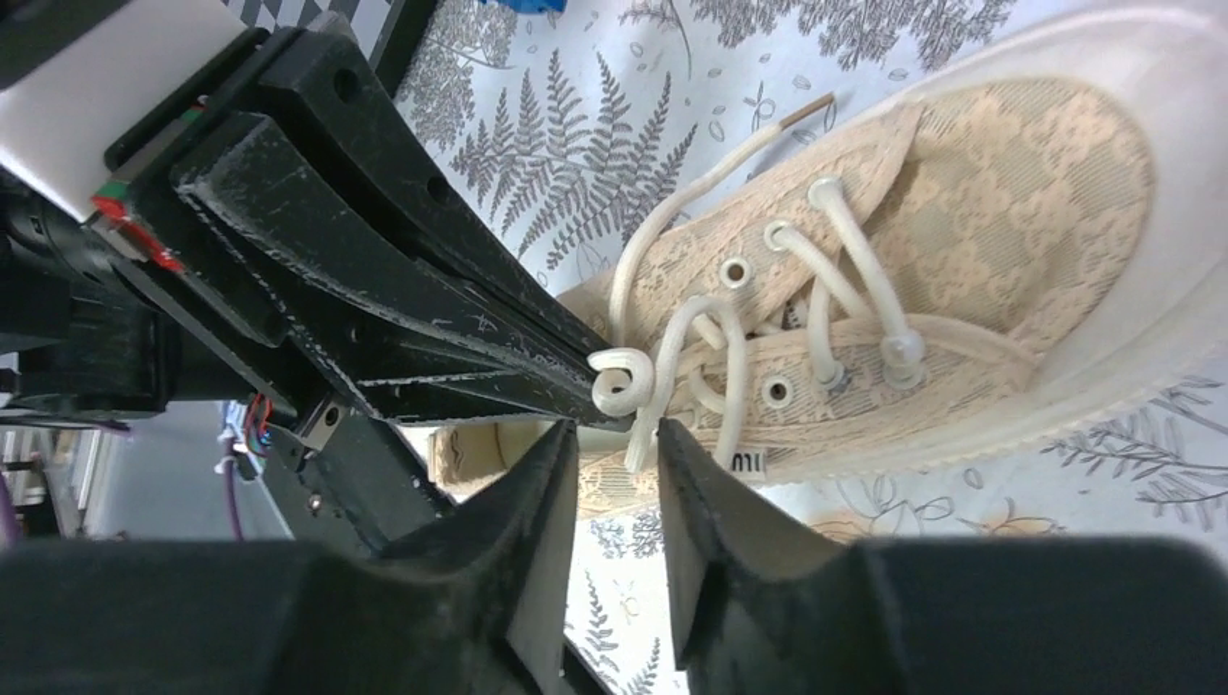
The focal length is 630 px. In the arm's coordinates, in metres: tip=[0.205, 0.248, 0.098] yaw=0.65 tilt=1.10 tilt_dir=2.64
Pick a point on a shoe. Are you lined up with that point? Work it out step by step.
Shoe: at (949, 288)
Going straight down, the gripper lands at: (783, 420)
Gap right in the picture ≈ 0.061 m
Gap up in the picture ≈ 0.035 m
Picture right, in the arm's axes = (cos(yaw), sin(yaw)) = (cos(0.65), sin(0.65)) = (0.796, 0.605)
Picture up, in the arm's axes = (-sin(yaw), cos(yaw)) = (-0.605, 0.796)
Move = gap right × picture right + gap up × picture up = 0.061 × (0.796, 0.605) + 0.035 × (-0.605, 0.796) = (0.027, 0.065) m
Goal = tip + move = (0.205, 0.248) + (0.027, 0.065) = (0.232, 0.313) m
Length of the move = √(0.027² + 0.065²) = 0.070 m
Lined up (within 0.02 m)? 0.070 ≥ 0.02, so no
